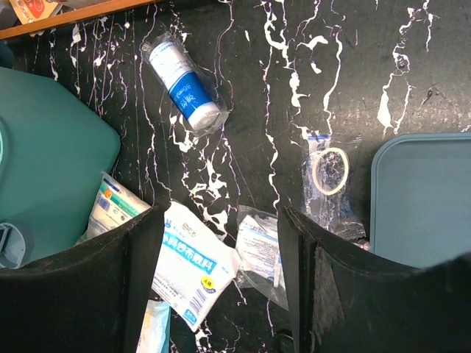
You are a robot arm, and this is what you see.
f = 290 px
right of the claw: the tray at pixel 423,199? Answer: Yes.
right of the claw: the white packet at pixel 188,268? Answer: No.
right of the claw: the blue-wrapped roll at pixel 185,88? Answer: No.
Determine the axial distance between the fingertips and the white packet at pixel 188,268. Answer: Approx. 3.2 cm.
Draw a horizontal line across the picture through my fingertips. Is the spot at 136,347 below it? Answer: Yes.
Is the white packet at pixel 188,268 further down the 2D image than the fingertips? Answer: Yes.
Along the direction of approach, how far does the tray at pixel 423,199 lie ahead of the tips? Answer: Approx. 3.9 cm.
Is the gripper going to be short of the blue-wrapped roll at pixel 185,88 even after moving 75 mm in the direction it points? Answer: Yes.
